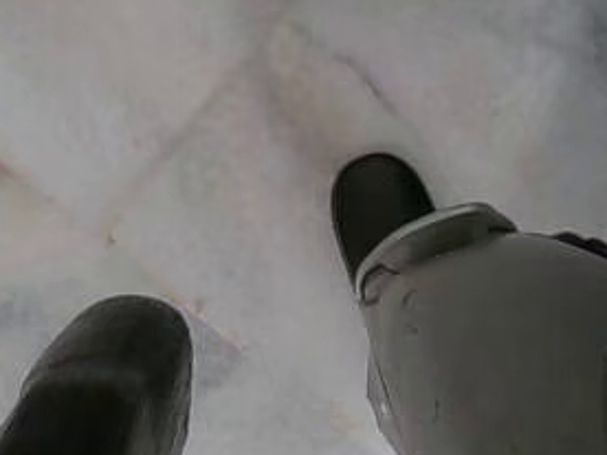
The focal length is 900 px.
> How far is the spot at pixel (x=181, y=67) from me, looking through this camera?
around 621 millimeters
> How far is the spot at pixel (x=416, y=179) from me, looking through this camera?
around 617 millimeters
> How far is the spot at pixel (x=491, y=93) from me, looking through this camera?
around 621 millimeters
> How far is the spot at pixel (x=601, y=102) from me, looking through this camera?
around 620 millimeters
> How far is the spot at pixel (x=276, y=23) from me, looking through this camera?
around 618 millimeters
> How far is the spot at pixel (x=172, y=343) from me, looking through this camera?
around 91 millimeters
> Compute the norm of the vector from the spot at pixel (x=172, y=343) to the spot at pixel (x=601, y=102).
around 581 millimeters
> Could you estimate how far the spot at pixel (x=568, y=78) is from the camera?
around 619 millimeters
